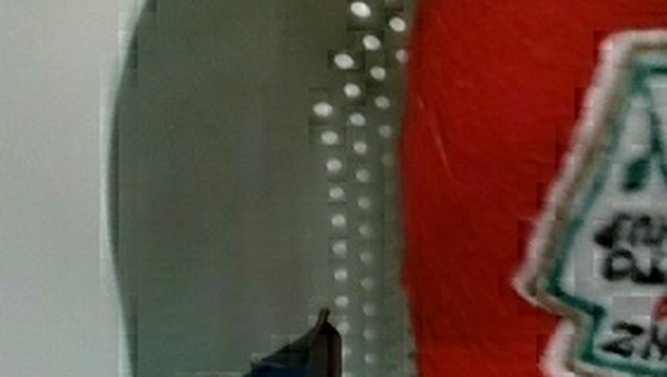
pixel x=537, y=209 depth (millimetres) ... 127
depth at the ketchup at x=494, y=209 (millimetres) ... 130
farthest of pixel x=32, y=93 and pixel x=627, y=176 ... pixel x=32, y=93
viewer distance to pixel x=487, y=183 (millimetres) ... 130
spatial distance pixel x=32, y=93 to the ketchup at x=494, y=209 (millimetres) ... 110
range to pixel x=589, y=262 (millimetres) ... 127
